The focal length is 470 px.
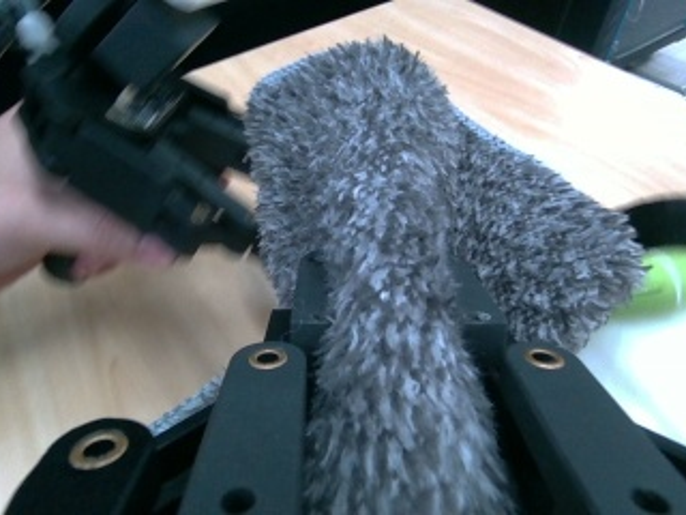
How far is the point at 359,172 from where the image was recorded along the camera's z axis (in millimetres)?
96

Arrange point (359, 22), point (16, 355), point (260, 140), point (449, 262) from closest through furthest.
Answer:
1. point (449, 262)
2. point (260, 140)
3. point (16, 355)
4. point (359, 22)

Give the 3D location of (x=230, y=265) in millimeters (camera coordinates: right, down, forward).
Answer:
(-71, 5, 295)

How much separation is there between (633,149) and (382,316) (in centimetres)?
36.0

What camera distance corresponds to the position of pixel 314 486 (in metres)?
0.06

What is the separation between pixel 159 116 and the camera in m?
0.18

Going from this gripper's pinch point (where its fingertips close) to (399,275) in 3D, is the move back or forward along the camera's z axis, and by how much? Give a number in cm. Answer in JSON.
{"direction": "back", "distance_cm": 3.2}

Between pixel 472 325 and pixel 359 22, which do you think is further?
pixel 359 22

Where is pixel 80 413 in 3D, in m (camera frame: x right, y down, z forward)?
(-0.134, 0.080, 0.236)

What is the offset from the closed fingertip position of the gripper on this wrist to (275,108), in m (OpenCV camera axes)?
(-0.025, -0.044, 0.006)

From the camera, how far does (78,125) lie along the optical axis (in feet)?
0.51

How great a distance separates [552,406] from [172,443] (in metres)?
0.05

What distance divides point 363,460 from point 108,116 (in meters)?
0.16

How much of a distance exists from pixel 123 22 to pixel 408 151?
120 millimetres

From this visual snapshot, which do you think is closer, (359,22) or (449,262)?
(449,262)

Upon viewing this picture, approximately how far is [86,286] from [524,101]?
36.3cm

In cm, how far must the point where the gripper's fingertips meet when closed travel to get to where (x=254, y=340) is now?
16.3

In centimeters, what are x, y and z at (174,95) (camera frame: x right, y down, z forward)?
(-7.2, -6.9, 19.8)

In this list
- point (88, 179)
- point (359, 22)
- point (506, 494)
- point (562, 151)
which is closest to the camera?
point (506, 494)

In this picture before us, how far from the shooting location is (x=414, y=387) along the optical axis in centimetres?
6.7

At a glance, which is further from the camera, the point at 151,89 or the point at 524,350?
the point at 151,89

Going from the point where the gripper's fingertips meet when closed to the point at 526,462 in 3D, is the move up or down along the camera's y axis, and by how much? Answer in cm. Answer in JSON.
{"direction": "down", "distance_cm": 2.2}

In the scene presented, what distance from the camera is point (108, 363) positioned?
0.25 metres

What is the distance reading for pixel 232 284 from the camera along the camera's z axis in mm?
285

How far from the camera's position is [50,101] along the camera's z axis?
0.508 ft

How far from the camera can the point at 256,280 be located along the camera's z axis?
0.936 feet
